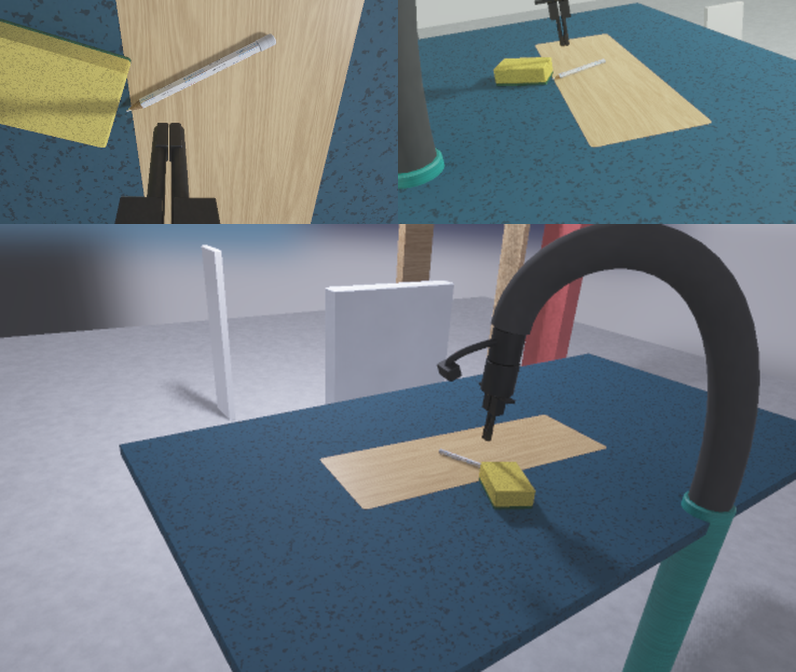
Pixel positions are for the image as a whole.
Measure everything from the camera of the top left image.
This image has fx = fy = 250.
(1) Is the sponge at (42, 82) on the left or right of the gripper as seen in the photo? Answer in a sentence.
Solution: To line up with the sponge at (42, 82), the gripper must shift left.
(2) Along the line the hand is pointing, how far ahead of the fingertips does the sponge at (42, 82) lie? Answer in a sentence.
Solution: The forward offset of the sponge at (42, 82) from the gripper's fingertips along the approach axis is 2.7 cm.
